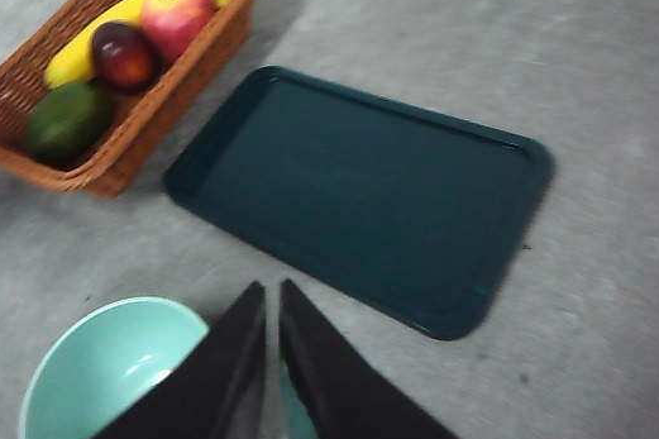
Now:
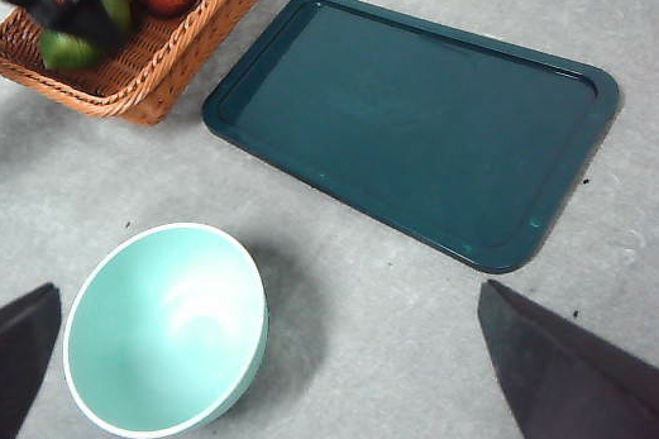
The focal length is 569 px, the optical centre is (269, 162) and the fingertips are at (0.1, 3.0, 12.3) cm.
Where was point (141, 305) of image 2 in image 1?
[99, 381]
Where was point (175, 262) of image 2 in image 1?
[134, 336]
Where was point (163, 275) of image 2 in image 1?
[122, 349]
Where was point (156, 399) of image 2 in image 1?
out of view
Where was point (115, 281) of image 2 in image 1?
[73, 357]
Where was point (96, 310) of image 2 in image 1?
[55, 388]
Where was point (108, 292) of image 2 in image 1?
[66, 369]
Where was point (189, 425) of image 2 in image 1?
out of view
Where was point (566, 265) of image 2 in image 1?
[512, 330]
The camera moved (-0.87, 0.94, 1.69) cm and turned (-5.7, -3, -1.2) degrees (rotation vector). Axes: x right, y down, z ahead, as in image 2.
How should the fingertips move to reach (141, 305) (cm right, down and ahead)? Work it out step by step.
Same point in image 1: (99, 381)
Lens distortion: small
With the camera's turn undone = (99, 381) rotated by (5.7, 3, 1.2) degrees = (132, 313)
Shift in x = 132 - 141 = -9 px, too small to triangulate
Depth ≈ 36.7 cm
Right of the camera = (x - centre x) * depth / focal length = (141 - 269) * 36.7 / 569 = -8.3 cm
Down from the camera = (y - centre y) * depth / focal length = (305 - 162) * 36.7 / 569 = 9.2 cm
Offset = (right, down, depth) - fingertips = (-8.3, 9.2, 36.7) - (0.1, 3.0, 12.3) = (-8.4, 6.2, 24.4) cm
Between the fingers? no
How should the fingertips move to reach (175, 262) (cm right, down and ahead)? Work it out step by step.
Same point in image 1: (134, 336)
Lens distortion: small, but the shift is too small to rely on once the turn is undone
Depth ≈ 36.8 cm
Right of the camera = (x - centre x) * depth / focal length = (175 - 269) * 36.8 / 569 = -6.1 cm
Down from the camera = (y - centre y) * depth / focal length = (262 - 162) * 36.8 / 569 = 6.5 cm
Offset = (right, down, depth) - fingertips = (-6.1, 6.5, 36.8) - (0.1, 3.0, 12.3) = (-6.2, 3.5, 24.5) cm
Between the fingers? no
